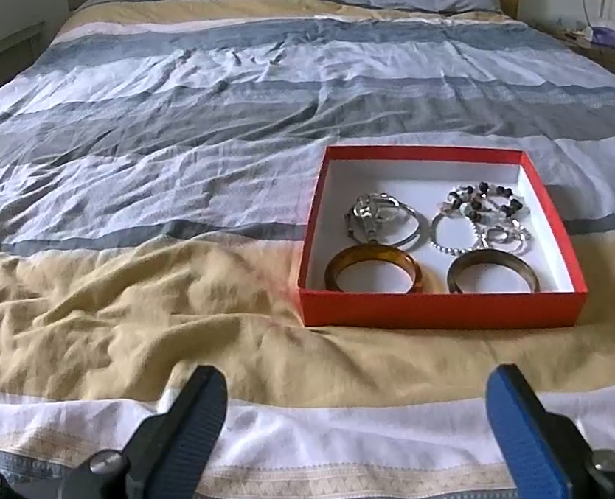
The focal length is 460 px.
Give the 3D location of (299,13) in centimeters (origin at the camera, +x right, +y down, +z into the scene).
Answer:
(-4.4, -77.3, 135.0)

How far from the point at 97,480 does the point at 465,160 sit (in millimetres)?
437

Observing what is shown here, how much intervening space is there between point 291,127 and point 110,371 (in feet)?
1.318

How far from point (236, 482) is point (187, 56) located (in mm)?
987

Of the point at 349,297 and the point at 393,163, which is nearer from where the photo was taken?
the point at 349,297

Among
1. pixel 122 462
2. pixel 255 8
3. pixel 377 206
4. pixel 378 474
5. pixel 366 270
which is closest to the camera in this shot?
pixel 122 462

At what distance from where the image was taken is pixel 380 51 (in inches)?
35.86

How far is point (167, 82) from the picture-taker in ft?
2.619

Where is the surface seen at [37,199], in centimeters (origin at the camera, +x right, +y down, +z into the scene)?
(-34.1, -6.2, 49.5)

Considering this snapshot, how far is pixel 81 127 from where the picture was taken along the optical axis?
0.664 meters

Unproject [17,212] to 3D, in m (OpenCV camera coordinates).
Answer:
(-0.352, -0.044, 0.465)

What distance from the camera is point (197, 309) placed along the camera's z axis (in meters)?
0.328

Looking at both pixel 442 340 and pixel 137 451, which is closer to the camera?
pixel 137 451

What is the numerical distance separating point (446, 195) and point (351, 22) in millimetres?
996

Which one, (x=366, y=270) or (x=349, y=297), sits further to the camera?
(x=366, y=270)

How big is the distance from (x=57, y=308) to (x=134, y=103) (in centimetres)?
50.4

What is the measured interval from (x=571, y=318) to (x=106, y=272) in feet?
1.208

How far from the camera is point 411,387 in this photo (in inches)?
10.33

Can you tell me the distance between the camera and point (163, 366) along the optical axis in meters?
0.280

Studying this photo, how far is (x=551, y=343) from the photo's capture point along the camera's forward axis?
0.274 metres

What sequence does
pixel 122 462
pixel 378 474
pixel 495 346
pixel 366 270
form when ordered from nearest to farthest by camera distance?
pixel 122 462, pixel 378 474, pixel 495 346, pixel 366 270

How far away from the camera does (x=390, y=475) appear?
207 mm

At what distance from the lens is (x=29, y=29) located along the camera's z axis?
1734 millimetres
